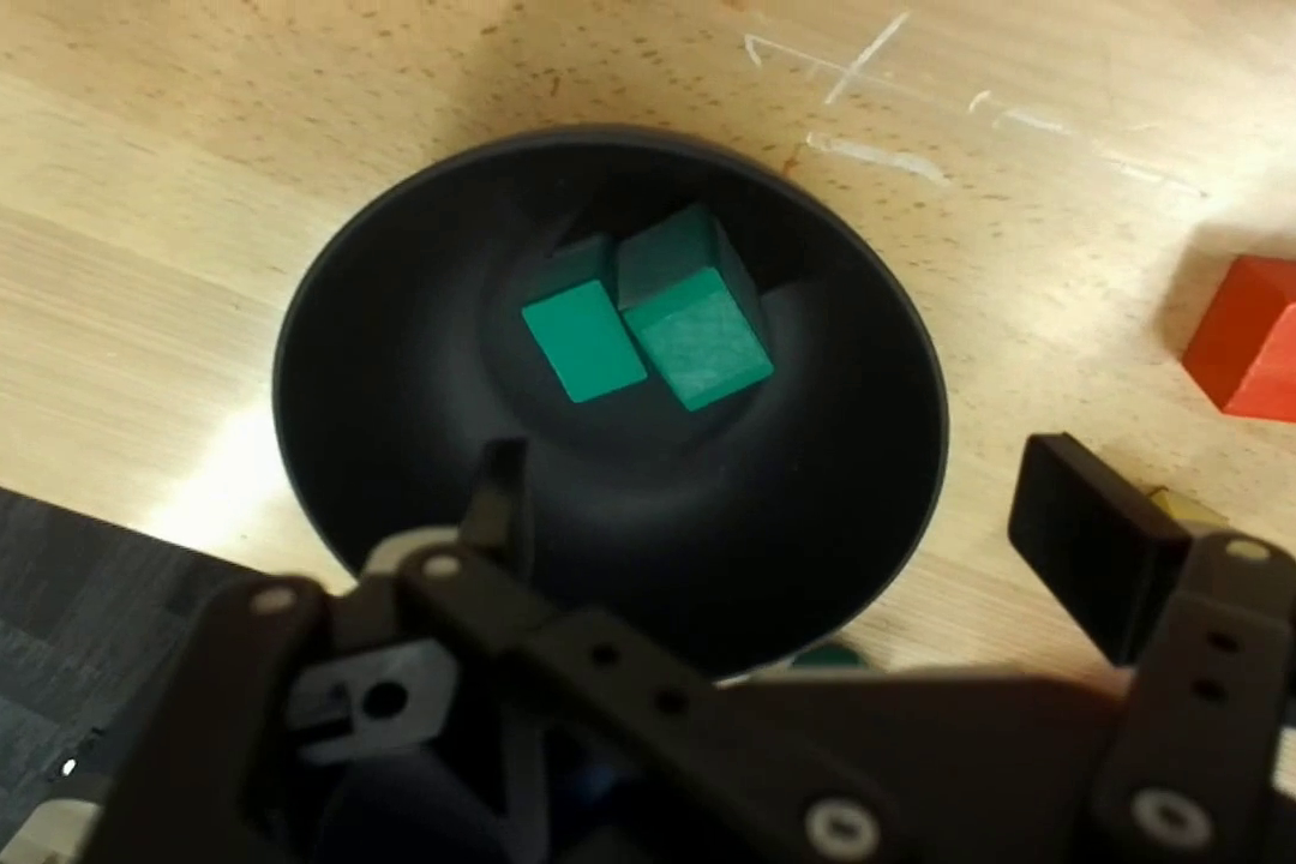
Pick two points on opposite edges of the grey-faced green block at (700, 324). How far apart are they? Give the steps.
Physical size ≈ 5.3 cm
Endpoints: (650, 228), (735, 391)
Size in the image = √((735 - 650)² + (391 - 228)²) = 184 px
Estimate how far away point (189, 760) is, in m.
0.081
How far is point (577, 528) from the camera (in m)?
0.296
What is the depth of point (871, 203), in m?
0.250
